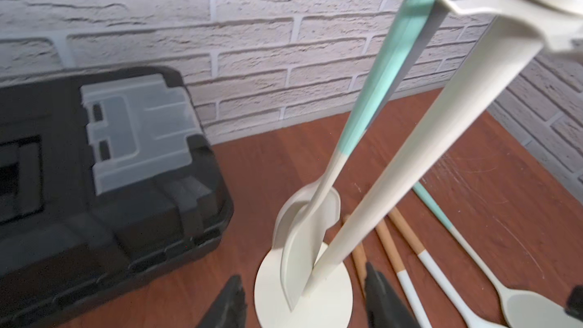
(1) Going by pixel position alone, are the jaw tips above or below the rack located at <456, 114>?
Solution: below
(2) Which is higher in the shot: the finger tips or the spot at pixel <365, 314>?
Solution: the finger tips
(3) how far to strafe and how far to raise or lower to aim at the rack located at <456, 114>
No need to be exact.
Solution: right: 66 mm, up: 37 mm
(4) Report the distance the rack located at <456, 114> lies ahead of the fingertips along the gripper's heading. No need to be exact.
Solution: 49 mm
